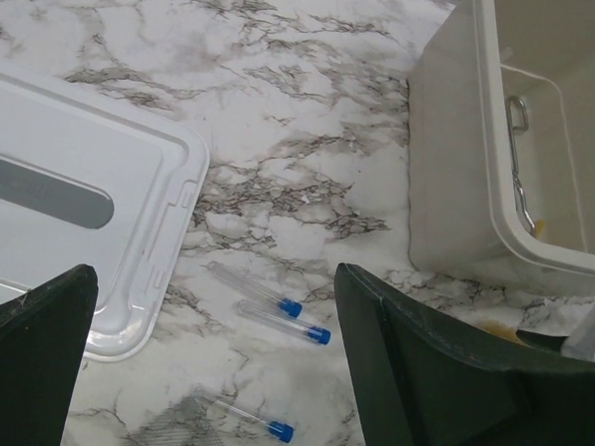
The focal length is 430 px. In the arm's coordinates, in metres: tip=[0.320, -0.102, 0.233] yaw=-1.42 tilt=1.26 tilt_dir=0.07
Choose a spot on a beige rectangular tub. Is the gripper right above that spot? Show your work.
Beige rectangular tub: pixel (450, 166)
Going straight down, the gripper lands at: (162, 341)
Offset right in the image: about 0.231 m
Offset up in the image: about 0.141 m
Image right, in the arm's axes = (cos(yaw), sin(yaw)) = (cos(-1.42), sin(-1.42)) = (0.150, -0.989)
Image up, in the arm's axes = (-sin(yaw), cos(yaw)) = (0.989, 0.150)
Move = offset right * image right + offset up * image up = 0.231 * (0.150, -0.989) + 0.141 * (0.989, 0.150) = (0.174, -0.207) m
Target = tip + move = (0.320, -0.102) + (0.174, -0.207) = (0.494, -0.309) m
Distance to move = sqrt(0.174^2 + (-0.207)^2) = 0.270 m
Lined up (within 0.02 m)? 0.270 >= 0.02, so no
